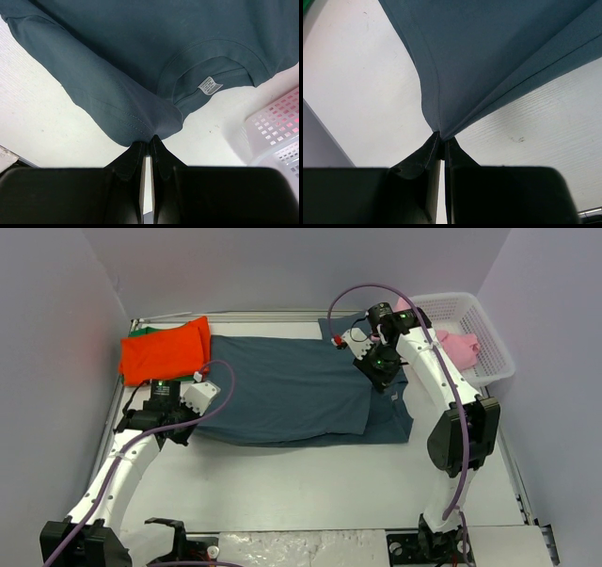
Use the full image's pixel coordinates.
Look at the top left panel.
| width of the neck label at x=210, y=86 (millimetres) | 24 |
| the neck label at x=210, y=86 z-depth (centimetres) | 27 |
